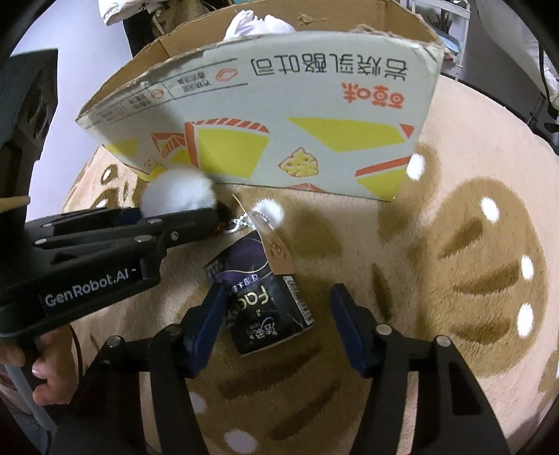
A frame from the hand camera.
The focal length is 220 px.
**Question:** In terms of distance from the camera, does the surface at (154, 303) exceed the dark tissue pack located at (269, 311)?
**Answer:** Yes.

**Question:** What's the range from the camera to the surface at (398, 200), in centimeters?
**Answer:** 13.3 cm.

**Question:** what is distance of the surface at (386, 106) to the camera
[centimeters]
**Answer:** 6.7 cm.

**Question:** Estimate the depth separation of the surface at (286, 213) relative to the surface at (400, 217). [centimeters]
**Answer:** 2.4 cm.

**Question:** In this picture, how far from the camera is the surface at (291, 348), in centimeters?
**Answer:** 12.0 cm.

